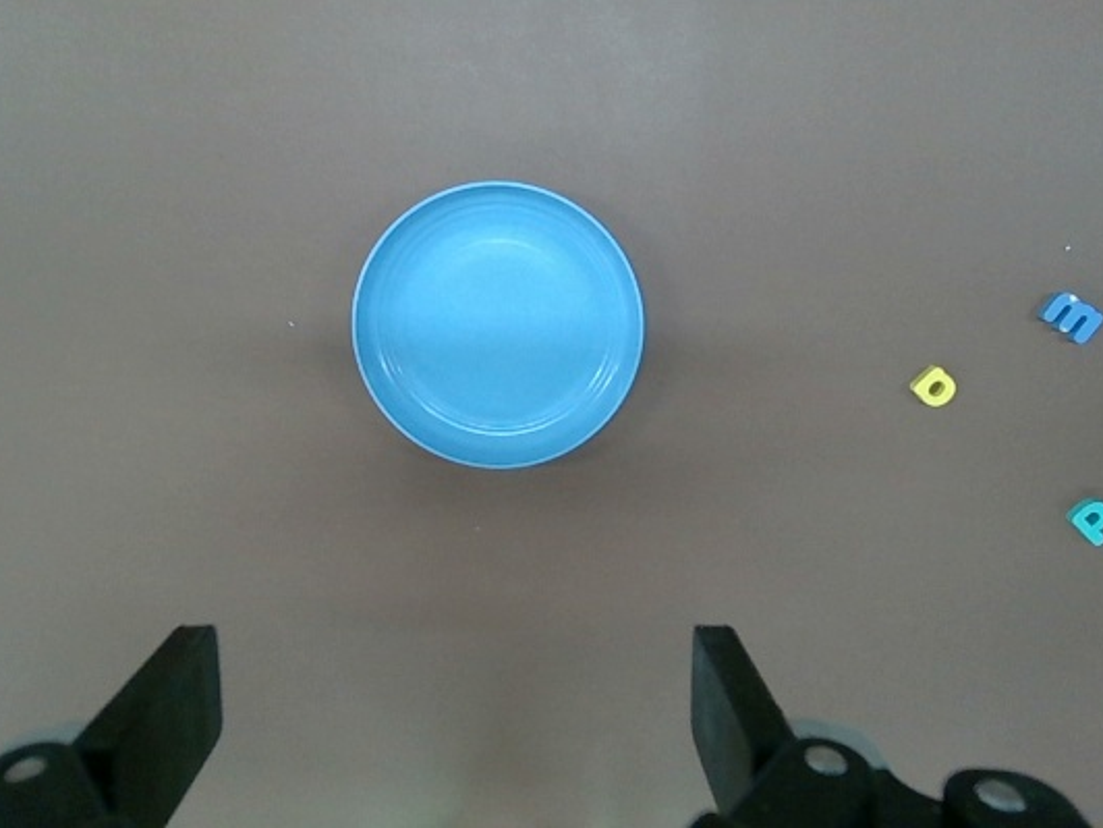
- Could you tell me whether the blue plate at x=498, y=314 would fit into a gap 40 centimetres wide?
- yes
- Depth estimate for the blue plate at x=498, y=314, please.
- 55.9 centimetres from the camera.
